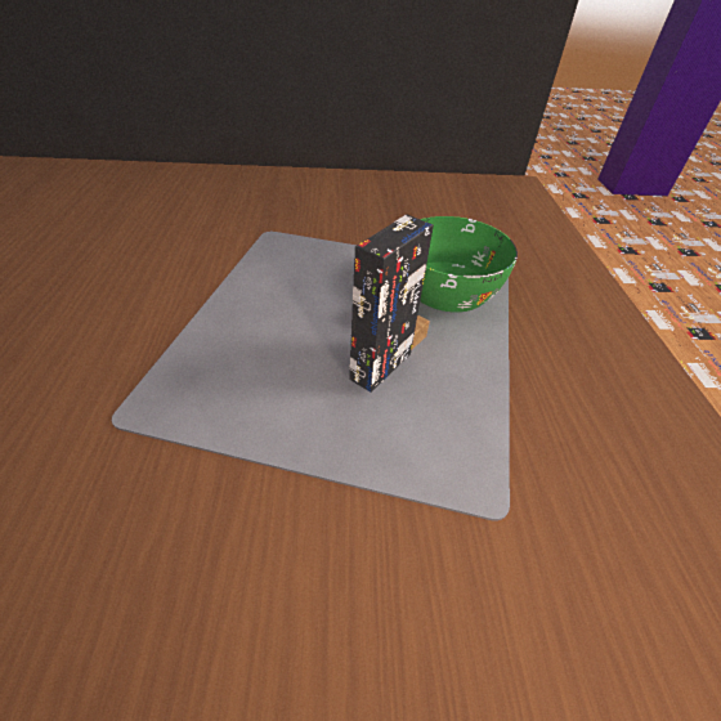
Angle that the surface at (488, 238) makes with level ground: 83 deg
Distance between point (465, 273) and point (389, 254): 0.259 metres
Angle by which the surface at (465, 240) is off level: 76 deg
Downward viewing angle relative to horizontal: 45 deg
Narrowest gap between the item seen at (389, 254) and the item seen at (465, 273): 0.062 metres
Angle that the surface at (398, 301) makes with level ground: 90 deg
